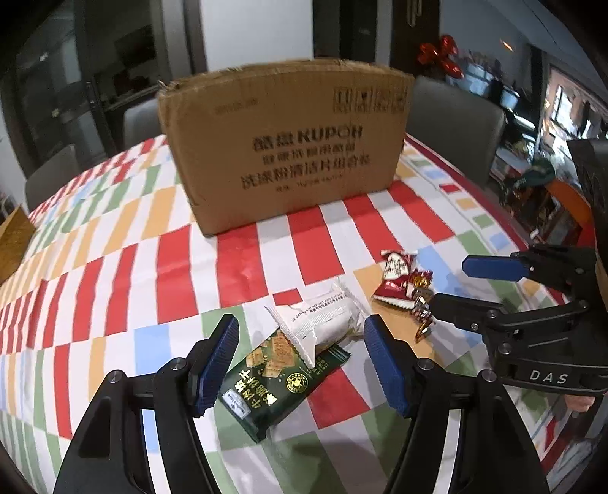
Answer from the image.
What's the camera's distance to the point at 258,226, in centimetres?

~23.6 centimetres

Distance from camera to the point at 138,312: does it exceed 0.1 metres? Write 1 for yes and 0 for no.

1

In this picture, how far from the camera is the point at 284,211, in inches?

~9.4 inches

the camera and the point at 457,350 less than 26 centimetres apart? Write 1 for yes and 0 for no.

1

